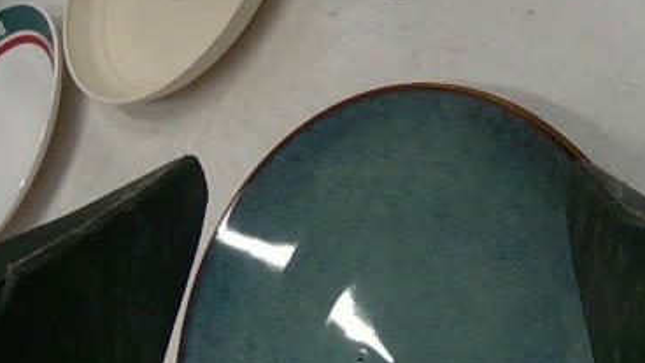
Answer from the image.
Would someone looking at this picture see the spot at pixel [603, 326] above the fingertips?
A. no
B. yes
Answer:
A
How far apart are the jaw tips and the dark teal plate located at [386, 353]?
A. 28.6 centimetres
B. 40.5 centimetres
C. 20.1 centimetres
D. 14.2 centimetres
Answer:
D
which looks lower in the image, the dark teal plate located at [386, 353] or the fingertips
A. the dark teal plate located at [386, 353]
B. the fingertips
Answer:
A
